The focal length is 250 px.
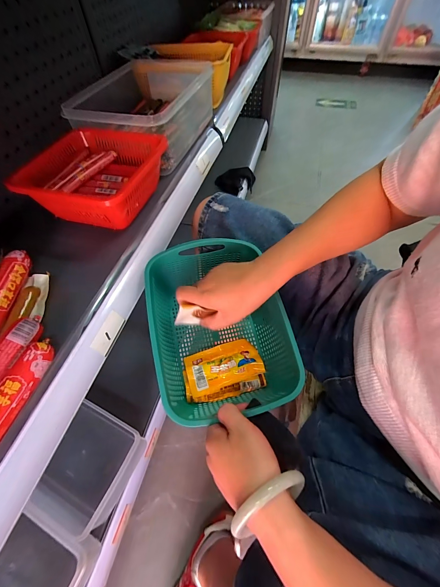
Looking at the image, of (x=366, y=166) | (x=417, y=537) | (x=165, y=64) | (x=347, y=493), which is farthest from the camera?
(x=366, y=166)

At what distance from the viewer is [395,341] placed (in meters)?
0.272

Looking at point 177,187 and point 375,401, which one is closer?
point 375,401

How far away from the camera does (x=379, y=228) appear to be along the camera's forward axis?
1.160ft

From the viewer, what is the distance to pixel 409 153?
0.910 feet

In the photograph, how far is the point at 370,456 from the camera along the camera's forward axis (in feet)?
0.999

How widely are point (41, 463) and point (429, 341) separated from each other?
0.400 m

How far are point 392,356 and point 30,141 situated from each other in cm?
65.2

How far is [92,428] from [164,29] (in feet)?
3.709

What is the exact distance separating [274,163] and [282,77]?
4.037 feet

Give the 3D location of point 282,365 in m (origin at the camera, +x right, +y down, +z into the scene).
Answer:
(0.101, 0.117, 0.406)

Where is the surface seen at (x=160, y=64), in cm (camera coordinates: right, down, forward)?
(-14.0, -53.5, 60.3)

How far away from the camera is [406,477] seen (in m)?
0.277

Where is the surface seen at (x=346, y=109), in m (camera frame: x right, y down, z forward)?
(0.916, -1.332, 1.867)

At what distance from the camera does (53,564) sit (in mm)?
405

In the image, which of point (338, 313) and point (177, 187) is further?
point (177, 187)

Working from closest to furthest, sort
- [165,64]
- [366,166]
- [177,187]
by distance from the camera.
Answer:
[177,187]
[165,64]
[366,166]

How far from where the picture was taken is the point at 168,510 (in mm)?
576

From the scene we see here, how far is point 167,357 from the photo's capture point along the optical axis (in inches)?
15.53

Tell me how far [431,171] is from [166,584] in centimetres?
84.9

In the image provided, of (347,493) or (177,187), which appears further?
(177,187)

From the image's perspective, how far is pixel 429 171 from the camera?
0.837ft

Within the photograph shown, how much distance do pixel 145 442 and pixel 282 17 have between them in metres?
1.965
